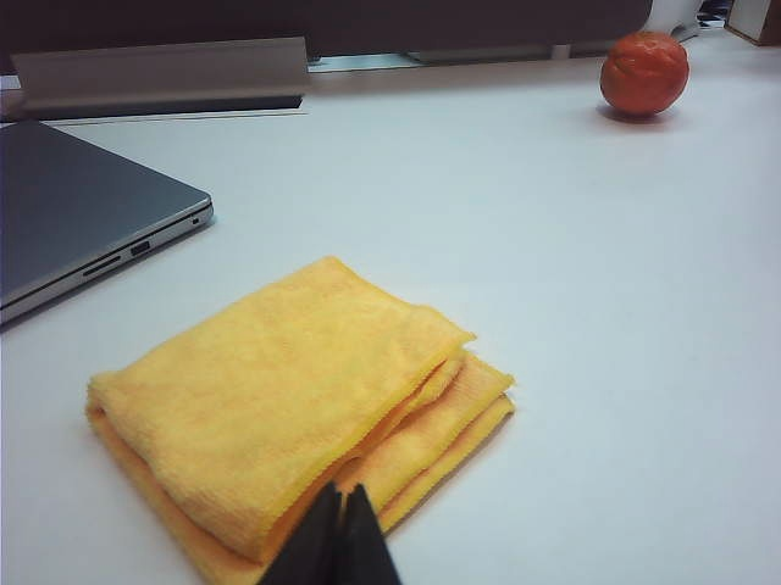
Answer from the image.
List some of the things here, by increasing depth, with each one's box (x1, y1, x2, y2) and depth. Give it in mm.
1. yellow cloth: [87, 258, 513, 585], 236 mm
2. gray laptop: [0, 121, 212, 323], 409 mm

